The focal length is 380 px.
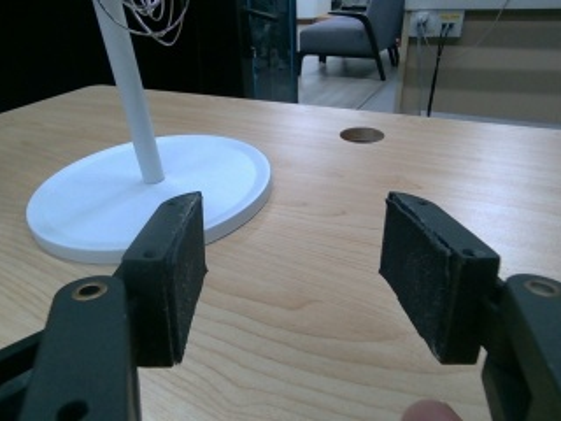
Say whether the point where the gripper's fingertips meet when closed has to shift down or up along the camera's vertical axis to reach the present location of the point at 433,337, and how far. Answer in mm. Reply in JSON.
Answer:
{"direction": "down", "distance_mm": 21}

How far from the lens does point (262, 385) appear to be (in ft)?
0.59

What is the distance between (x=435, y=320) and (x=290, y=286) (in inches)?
6.10

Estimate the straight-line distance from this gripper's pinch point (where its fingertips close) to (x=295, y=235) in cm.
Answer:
16.5

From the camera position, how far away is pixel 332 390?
175mm

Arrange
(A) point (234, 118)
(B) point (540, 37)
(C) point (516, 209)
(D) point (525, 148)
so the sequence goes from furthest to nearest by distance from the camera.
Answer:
(B) point (540, 37) → (A) point (234, 118) → (D) point (525, 148) → (C) point (516, 209)

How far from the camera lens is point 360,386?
0.18 meters

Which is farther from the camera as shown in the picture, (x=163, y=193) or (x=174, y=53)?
(x=174, y=53)

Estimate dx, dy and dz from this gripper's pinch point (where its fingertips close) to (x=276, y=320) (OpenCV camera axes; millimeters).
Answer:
(-9, 54, 99)

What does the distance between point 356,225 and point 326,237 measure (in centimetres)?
2.7

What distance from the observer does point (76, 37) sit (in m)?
1.29

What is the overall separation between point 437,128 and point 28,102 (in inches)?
50.32

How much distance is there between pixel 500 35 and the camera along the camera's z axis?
127.3 cm

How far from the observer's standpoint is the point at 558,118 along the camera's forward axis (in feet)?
4.34

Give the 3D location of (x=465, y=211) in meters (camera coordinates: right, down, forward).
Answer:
(0.142, 0.001, 0.296)

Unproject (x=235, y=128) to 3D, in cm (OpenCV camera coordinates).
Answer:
(-5.6, -10.1, 47.1)

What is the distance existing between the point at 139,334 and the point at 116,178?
0.31m

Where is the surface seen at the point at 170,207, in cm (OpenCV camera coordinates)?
(-2.8, -0.1, 9.5)

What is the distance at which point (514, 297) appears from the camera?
6.8cm

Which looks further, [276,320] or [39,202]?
[39,202]

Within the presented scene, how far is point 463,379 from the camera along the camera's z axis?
177 millimetres

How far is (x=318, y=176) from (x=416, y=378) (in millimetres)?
211

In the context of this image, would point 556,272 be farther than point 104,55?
No

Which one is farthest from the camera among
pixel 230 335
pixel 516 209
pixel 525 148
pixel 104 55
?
pixel 104 55

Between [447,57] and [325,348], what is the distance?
1.45 m

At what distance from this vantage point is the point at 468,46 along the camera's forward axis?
4.350 feet

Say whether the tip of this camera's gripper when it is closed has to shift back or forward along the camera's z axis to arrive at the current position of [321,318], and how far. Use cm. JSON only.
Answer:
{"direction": "forward", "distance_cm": 9.9}
